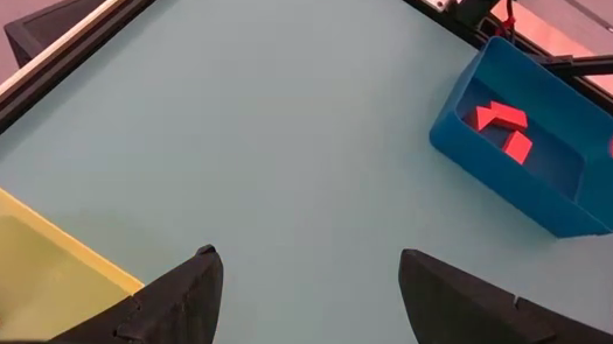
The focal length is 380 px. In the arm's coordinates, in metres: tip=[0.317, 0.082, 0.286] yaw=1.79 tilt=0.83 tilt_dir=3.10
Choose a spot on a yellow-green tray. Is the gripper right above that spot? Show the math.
Yellow-green tray: at (13, 247)
Going straight down, the gripper lands at: (213, 342)
Error right in the picture ≈ -0.184 m
Error up in the picture ≈ 0.076 m
Picture right, in the arm's axes = (cos(yaw), sin(yaw)) = (cos(1.79), sin(1.79)) = (-0.217, 0.976)
Picture up, in the arm's axes = (-sin(yaw), cos(yaw)) = (-0.976, -0.217)
Move = error right × picture right + error up × picture up = -0.184 × (-0.217, 0.976) + 0.076 × (-0.976, -0.217) = (-0.034, -0.196) m
Goal = tip + move = (0.317, 0.082) + (-0.034, -0.196) = (0.283, -0.114) m
Length of the move = √((-0.034)² + (-0.196)²) = 0.199 m
Lined up (within 0.02 m)? 0.199 ≥ 0.02, so no
